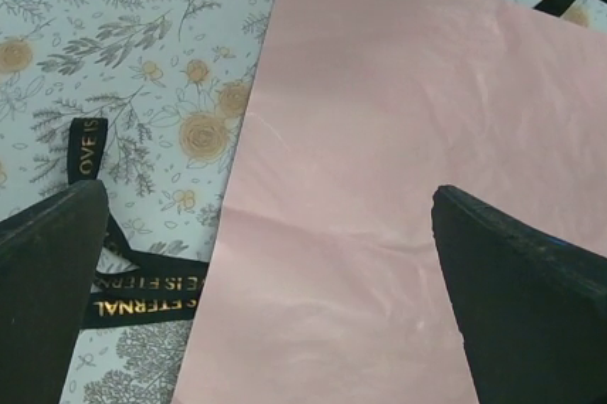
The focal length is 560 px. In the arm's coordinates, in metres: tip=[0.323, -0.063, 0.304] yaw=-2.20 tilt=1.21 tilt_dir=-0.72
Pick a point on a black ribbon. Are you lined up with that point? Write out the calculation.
Black ribbon: pixel (159, 289)
Spot straight below the gripper: (182, 271)
Error right in the picture: about -0.016 m
Error up in the picture: about -0.014 m
Picture right, in the arm's axes = (cos(yaw), sin(yaw)) = (cos(-2.20), sin(-2.20)) = (-0.589, -0.808)
Picture up, in the arm's axes = (-sin(yaw), cos(yaw)) = (0.808, -0.589)
Move = error right * picture right + error up * picture up = -0.016 * (-0.589, -0.808) + (-0.014) * (0.808, -0.589) = (-0.002, 0.021) m
Goal = tip + move = (0.323, -0.063) + (-0.002, 0.021) = (0.321, -0.042) m
Length of the move = sqrt((-0.002)^2 + 0.021^2) = 0.021 m
Lined up (within 0.02 m)? 0.021 >= 0.02, so no
